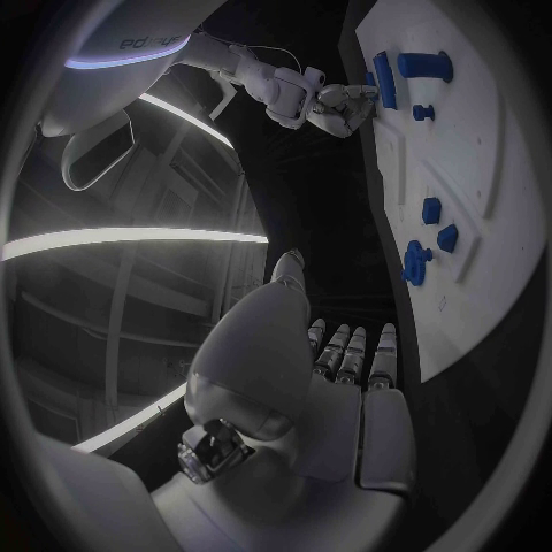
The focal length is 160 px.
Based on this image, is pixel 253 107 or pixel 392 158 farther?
pixel 253 107

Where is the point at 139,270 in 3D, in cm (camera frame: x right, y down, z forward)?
(-181.1, -6.2, 157.7)

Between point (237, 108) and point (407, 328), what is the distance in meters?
1.517

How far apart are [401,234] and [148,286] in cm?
213.4

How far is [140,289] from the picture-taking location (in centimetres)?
138.1

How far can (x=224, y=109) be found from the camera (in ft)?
3.273

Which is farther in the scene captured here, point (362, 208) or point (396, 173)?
point (362, 208)

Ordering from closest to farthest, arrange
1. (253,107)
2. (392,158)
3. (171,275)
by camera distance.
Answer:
(392,158) → (253,107) → (171,275)

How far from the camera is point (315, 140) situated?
99.1 cm

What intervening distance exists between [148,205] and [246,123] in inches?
64.89

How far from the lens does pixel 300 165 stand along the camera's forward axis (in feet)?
3.791

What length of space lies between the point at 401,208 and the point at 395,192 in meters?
0.030

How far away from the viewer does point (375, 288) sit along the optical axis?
3.375ft

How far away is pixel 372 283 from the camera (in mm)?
1024

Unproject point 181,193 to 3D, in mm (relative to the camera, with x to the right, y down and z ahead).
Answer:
(-1578, -1081, 2130)

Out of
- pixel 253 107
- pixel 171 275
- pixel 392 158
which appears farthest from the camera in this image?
pixel 171 275

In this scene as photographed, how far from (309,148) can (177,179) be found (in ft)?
7.110

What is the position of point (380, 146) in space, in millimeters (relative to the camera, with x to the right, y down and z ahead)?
(194, -198, 221)

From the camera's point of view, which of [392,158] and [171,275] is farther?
[171,275]

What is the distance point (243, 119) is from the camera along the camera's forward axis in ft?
3.427

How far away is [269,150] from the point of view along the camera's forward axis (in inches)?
47.31

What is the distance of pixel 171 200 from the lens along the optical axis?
201.5 centimetres

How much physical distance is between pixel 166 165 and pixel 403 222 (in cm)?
271.3
